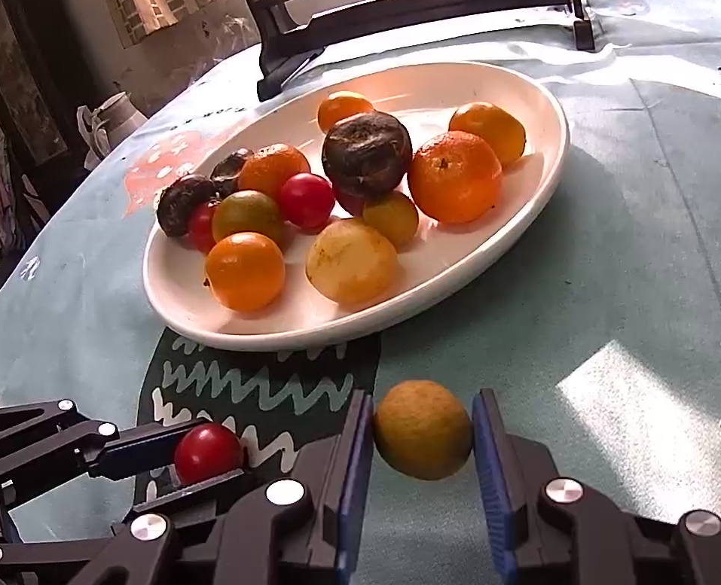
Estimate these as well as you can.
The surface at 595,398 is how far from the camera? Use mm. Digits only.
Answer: 140
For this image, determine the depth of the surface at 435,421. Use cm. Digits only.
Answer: 10.9
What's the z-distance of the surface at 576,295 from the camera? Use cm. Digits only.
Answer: 17.1
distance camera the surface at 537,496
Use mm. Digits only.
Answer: 75
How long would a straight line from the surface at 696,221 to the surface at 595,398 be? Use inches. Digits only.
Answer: 4.0
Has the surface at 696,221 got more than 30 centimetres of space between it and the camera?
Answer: No
